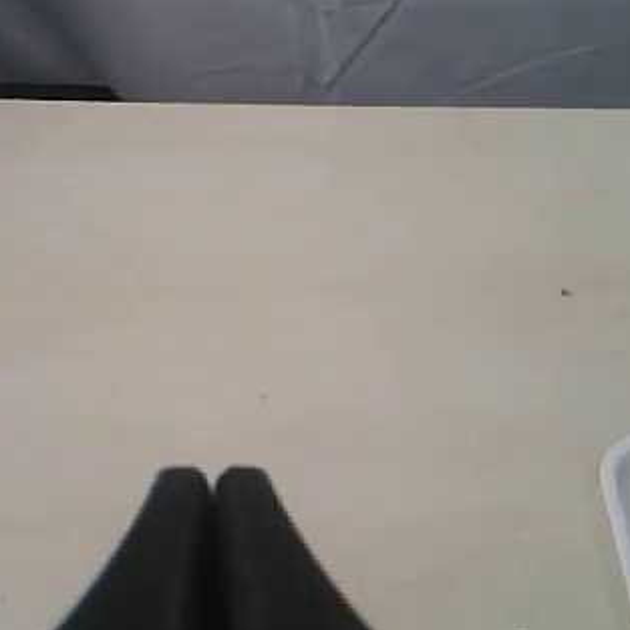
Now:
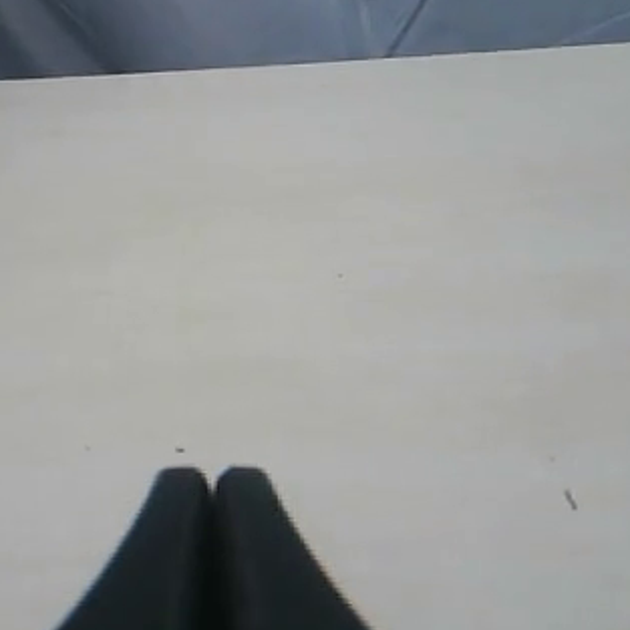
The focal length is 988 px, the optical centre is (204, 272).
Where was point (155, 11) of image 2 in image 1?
[112, 2]
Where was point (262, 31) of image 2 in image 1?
[220, 33]
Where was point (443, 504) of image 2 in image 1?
out of view
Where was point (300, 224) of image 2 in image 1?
[231, 326]
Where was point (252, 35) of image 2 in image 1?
[209, 36]
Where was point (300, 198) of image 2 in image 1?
[234, 291]
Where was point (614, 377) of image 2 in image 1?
[502, 547]
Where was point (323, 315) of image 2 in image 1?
[241, 447]
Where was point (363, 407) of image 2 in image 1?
hidden
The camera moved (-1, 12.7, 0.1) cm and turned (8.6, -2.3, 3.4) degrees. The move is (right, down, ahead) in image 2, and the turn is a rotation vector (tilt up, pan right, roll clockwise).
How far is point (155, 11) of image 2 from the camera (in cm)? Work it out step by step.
In image 1: (112, 2)
Lens distortion: small
Corrected for the turn = (112, 2) rotated by (-8.6, 2.3, -3.4) degrees = (143, 161)
Parallax in y = 161 - 11 = 150 px
Pixels from centre = 161 - 272 = -111 px
Depth = (focal length · move down - pixels from centre · move ahead) / parallax = (988 · 12.7 - (-111) · 0.1) / 150 = (12547.6 - (-11.1)) / 150 = 12558.7 / 150 = 83.7 cm
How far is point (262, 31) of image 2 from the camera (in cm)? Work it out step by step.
In image 1: (220, 33)
Lens distortion: small
Corrected for the turn = (220, 33) rotated by (-8.6, 2.3, -3.4) degrees = (249, 184)
Parallax in y = 184 - 31 = 153 px
Pixels from centre = 184 - 272 = -88 px
Depth = (focal length · move down - pixels from centre · move ahead) / parallax = (988 · 12.7 - (-88) · 0.1) / 153 = (12547.6 - (-8.8)) / 153 = 12556.4 / 153 = 82.1 cm
